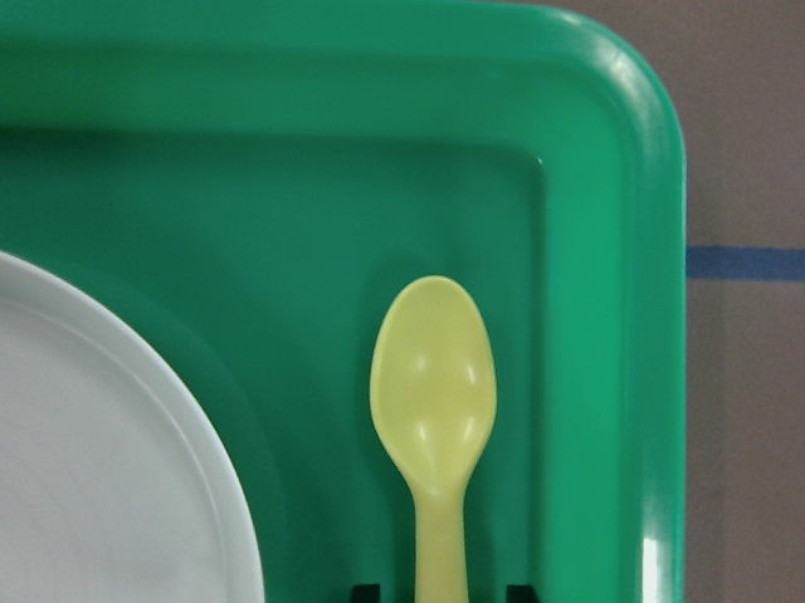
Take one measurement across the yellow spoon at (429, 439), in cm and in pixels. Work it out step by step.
Real size ≈ 2.7 cm
Endpoints: (381, 439), (486, 439)
Size in pixels = 486 - 381 = 105 px
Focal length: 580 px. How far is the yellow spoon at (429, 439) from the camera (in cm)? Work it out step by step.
Depth = focal length * real size / size in pixels = 580 * 2.7 / 105 = 14.9 cm
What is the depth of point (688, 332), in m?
0.173
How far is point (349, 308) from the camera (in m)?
0.165
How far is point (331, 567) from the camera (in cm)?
16.2
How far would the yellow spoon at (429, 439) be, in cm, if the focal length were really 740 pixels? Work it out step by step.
Depth = focal length * real size / size in pixels = 740 * 2.7 / 105 = 19.0 cm
